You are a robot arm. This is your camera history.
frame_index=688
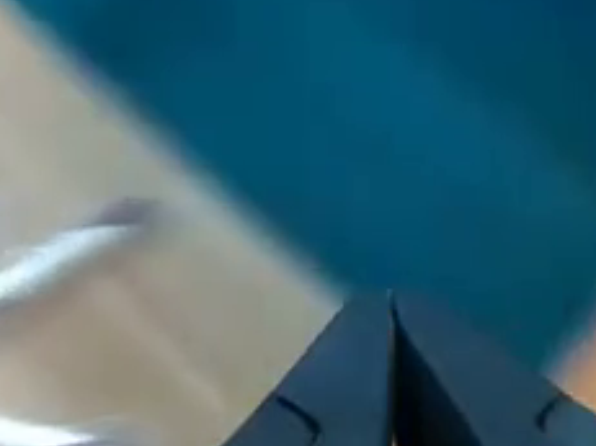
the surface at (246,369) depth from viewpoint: 11.1 inches
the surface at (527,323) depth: 10.7 inches
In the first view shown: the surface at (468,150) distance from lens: 11.8 inches
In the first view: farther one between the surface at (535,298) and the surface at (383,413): the surface at (535,298)
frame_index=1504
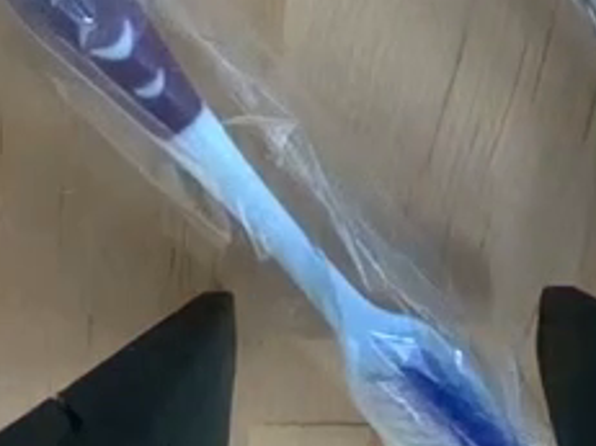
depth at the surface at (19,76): 3.8 inches
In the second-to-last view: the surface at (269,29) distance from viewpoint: 13.2 inches
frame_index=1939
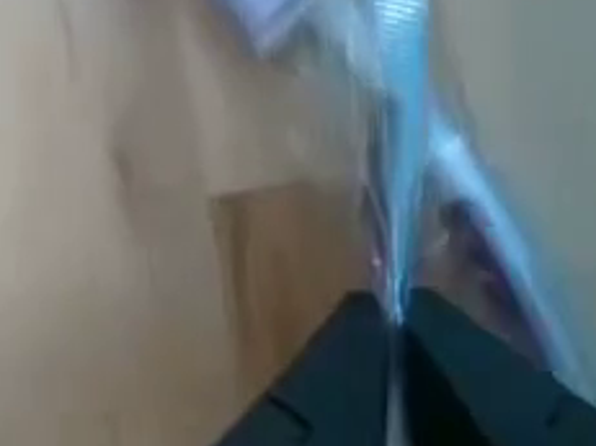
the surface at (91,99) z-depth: 4.9 inches
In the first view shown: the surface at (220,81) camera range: 12.9 inches
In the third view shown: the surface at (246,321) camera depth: 4.9 inches
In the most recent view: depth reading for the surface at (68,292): 4.7 inches
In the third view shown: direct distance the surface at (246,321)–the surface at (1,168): 1.6 inches
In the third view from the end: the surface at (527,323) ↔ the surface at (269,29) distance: 6.0 inches
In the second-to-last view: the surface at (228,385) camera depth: 3.9 inches
